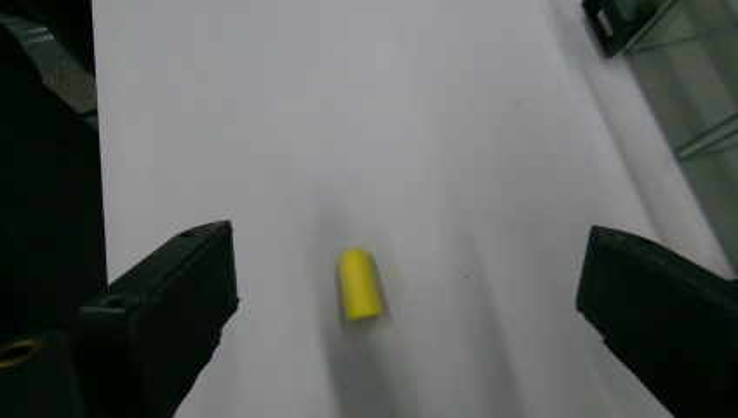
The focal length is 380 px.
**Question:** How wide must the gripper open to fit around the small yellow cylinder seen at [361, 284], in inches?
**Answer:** 0.4 inches

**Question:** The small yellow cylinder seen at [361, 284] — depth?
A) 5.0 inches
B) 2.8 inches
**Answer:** A)

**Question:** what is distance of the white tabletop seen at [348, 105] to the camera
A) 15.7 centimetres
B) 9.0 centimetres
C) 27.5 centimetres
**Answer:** A)

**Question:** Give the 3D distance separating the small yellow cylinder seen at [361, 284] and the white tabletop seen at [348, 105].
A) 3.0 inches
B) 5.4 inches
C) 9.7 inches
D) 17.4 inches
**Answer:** A)

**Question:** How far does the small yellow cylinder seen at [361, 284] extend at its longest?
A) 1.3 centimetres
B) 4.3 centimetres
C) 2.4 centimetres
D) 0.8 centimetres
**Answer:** C)

